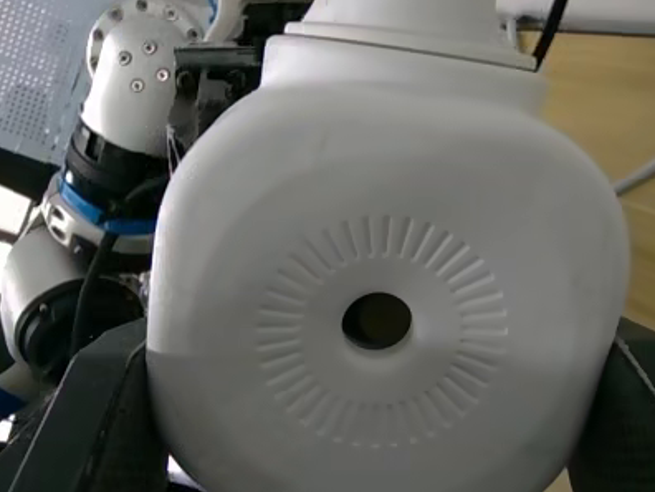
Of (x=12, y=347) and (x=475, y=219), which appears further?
(x=12, y=347)

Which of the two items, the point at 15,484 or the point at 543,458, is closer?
the point at 15,484

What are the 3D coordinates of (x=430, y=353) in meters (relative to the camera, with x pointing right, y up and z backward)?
(0.012, -0.013, -0.079)

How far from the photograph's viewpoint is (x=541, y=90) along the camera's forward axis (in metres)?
0.077

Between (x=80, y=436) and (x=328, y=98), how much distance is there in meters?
0.045

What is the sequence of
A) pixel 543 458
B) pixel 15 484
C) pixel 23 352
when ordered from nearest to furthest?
pixel 15 484, pixel 543 458, pixel 23 352

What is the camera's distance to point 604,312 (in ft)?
0.254

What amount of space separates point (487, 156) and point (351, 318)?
26 mm

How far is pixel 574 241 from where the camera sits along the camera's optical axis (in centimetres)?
7.5

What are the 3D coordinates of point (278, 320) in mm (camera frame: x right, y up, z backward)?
(-6, -9, -77)

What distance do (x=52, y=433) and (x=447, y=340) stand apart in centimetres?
4.6

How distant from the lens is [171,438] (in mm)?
83

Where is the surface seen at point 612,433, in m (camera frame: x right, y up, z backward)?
(0.035, -0.023, -0.081)

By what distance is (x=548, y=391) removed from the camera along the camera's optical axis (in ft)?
0.260

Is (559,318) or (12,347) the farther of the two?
(12,347)

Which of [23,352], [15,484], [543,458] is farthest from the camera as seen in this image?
[23,352]

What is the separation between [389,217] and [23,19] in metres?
1.245

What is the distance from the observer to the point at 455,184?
0.238ft

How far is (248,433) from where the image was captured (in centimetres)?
8.1

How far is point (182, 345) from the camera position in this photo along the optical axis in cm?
7.7

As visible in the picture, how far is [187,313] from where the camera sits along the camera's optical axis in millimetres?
76

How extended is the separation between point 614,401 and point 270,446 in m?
0.043

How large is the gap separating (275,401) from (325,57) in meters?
0.042
